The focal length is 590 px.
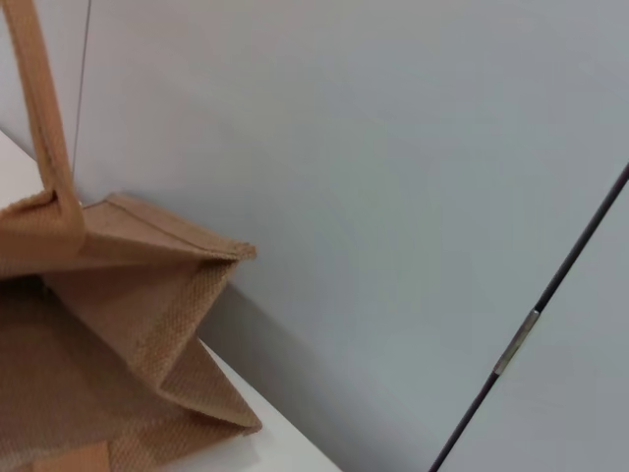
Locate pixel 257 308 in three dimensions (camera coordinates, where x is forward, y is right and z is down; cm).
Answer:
(43.7, -4.7, 5.2)

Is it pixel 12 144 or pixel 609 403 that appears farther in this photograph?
pixel 12 144

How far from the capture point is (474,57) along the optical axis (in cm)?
28.0

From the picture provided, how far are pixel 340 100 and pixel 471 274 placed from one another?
0.120 m

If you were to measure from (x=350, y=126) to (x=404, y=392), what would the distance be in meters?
0.163

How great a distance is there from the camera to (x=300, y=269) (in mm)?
394

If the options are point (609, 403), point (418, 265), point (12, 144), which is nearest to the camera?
point (609, 403)

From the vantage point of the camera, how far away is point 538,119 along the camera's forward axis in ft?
0.882

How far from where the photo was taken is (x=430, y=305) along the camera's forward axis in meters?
0.331

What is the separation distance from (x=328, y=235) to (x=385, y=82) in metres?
0.102

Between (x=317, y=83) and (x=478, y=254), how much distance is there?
0.132 meters

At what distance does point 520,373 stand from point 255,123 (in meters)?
0.218

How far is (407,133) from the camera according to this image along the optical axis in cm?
31.2

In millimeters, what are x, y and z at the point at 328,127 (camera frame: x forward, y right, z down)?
(345, 4, -64)

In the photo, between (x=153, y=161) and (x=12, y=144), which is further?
(x=12, y=144)

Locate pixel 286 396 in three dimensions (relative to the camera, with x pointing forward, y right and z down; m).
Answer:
(0.445, -0.026, 0.119)

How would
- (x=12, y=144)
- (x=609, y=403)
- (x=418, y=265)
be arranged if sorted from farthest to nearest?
(x=12, y=144)
(x=418, y=265)
(x=609, y=403)

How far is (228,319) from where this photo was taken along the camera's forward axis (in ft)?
1.529

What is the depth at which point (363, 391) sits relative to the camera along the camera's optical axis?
387 mm

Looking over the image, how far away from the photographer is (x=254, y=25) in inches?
14.28

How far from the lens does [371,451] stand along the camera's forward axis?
1.308 feet

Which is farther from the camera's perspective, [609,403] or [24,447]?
[24,447]

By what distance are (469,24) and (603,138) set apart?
80 mm
